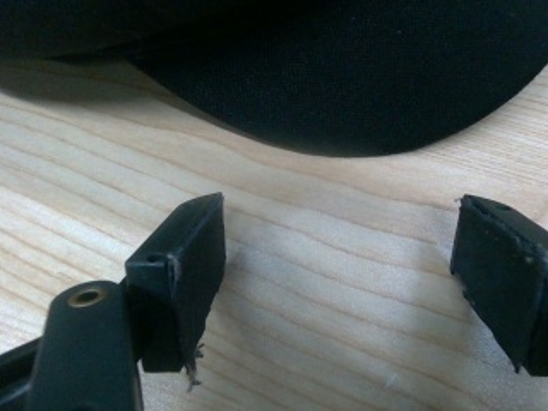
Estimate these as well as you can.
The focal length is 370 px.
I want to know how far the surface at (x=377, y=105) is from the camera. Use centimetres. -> 12.9 centimetres
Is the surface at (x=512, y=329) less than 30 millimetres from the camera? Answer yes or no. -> no
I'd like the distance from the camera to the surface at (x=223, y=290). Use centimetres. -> 11.2 centimetres
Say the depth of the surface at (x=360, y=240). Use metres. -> 0.116 metres
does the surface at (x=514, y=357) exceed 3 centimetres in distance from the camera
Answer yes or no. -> yes
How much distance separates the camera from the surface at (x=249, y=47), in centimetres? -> 13.2 centimetres
